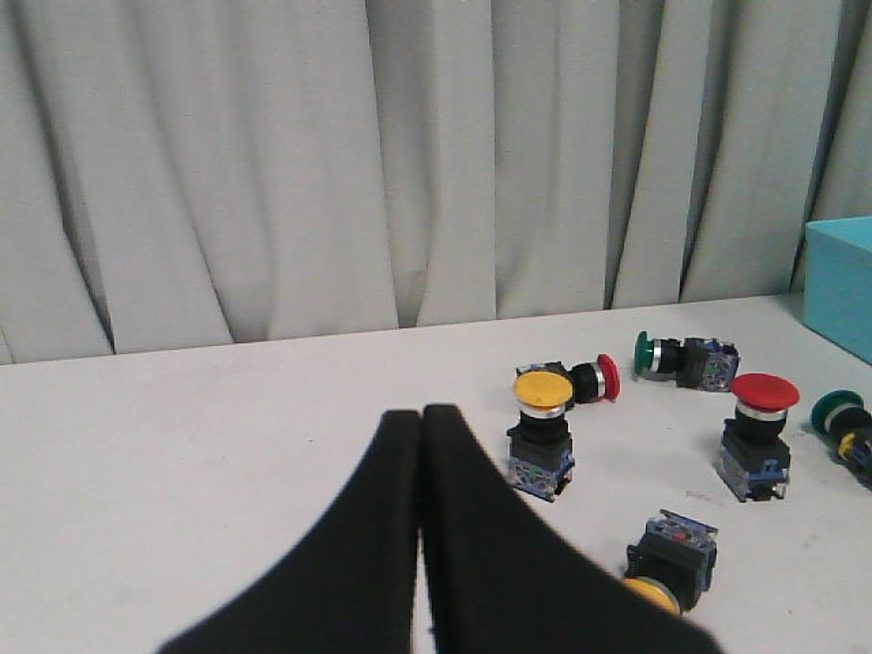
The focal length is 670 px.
If a spotlight crossed the photo starting at the right edge, would it light the red button near (765, 391) after or before lighting the centre?

Before.

From the camera's view, is it untrue that the yellow button near (542, 388) is not to the right of the red button near (765, 391)?

No.

If the robot shifts sideways to the camera's right, does it go away from or toward the turquoise box near (837, 312)?

Toward.

Would the turquoise box near (837, 312) get closer to the centre if the camera's view shifted right?

Yes.

